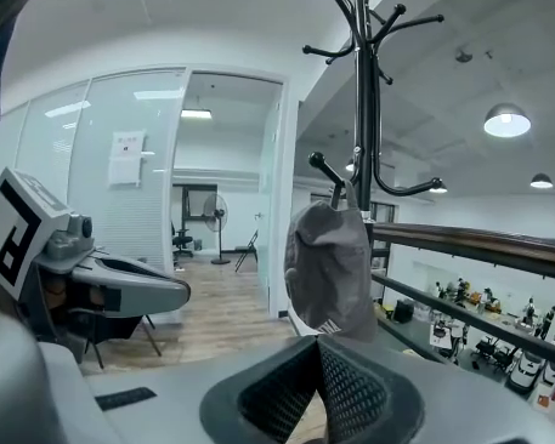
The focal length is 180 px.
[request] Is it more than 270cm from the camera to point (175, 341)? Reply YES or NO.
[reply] NO
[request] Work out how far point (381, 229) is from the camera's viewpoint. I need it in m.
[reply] around 0.646m
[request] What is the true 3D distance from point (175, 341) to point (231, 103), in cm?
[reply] around 364.1cm
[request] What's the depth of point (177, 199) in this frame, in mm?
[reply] around 4342mm
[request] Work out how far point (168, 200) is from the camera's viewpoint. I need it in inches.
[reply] around 57.5in
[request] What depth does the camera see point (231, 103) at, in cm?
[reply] around 318.8cm
